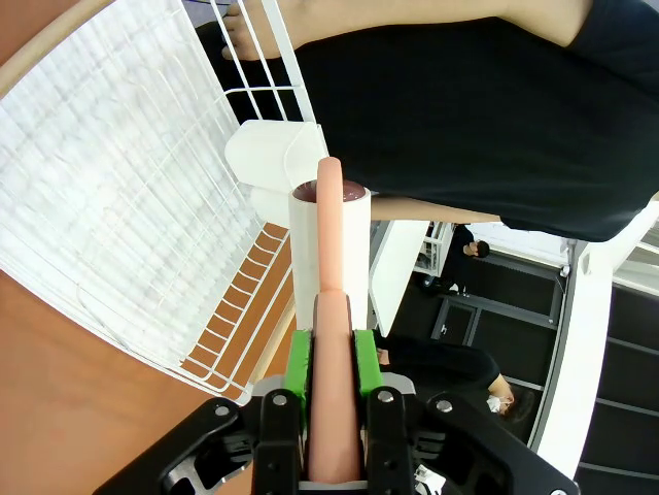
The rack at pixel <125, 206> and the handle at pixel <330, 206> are 30.5 cm apart.
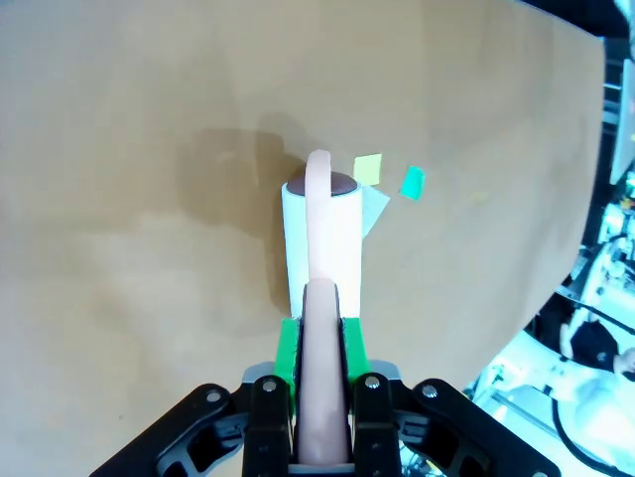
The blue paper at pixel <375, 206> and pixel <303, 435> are 18.0 cm apart.
